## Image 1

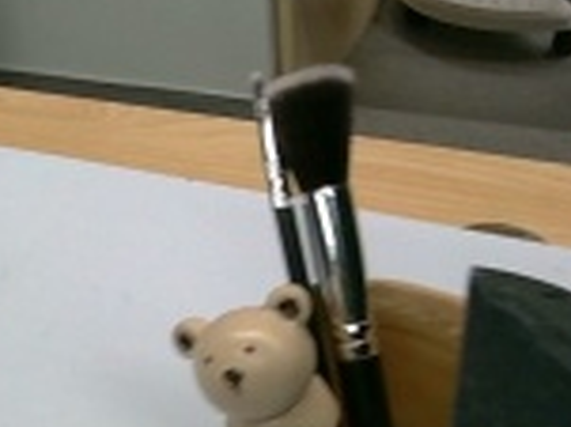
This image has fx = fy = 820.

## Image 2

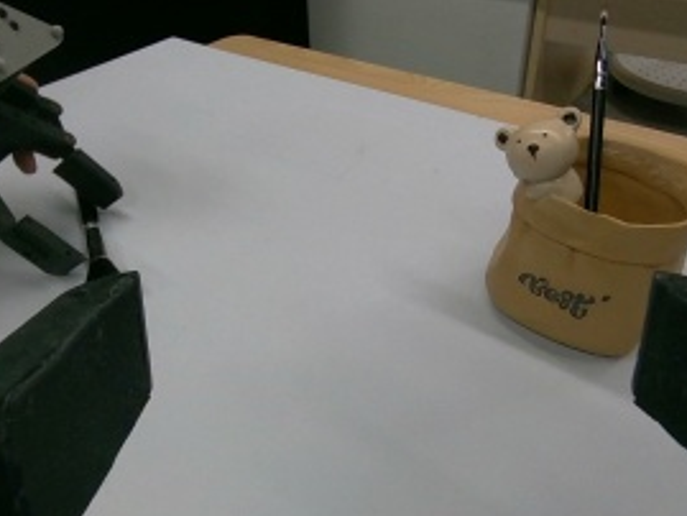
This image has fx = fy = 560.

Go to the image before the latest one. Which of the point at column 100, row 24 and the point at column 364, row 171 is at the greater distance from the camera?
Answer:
The point at column 100, row 24
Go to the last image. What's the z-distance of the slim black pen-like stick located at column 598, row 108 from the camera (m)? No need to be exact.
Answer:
Around 0.26 m
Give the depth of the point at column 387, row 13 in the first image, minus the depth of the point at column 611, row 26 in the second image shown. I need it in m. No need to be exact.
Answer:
0.73 m
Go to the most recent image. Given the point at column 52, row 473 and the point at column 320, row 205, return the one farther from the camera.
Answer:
The point at column 320, row 205
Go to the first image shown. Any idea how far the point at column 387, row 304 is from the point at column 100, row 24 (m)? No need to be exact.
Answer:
Around 1.49 m
